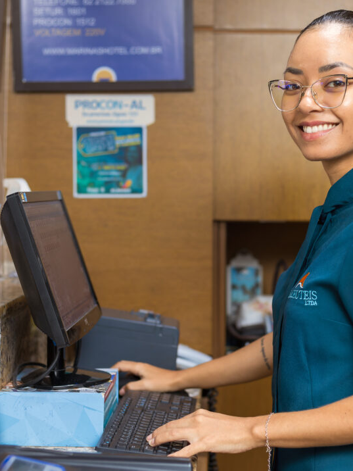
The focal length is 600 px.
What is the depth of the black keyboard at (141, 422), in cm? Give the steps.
Edges: (98, 443), (185, 443)
Real span ≈ 17.2 cm
Span in the image = 185 - 98 = 87 px
Depth = focal length · real span / span in the image = 600 · 17.2 / 87 = 118.6 cm
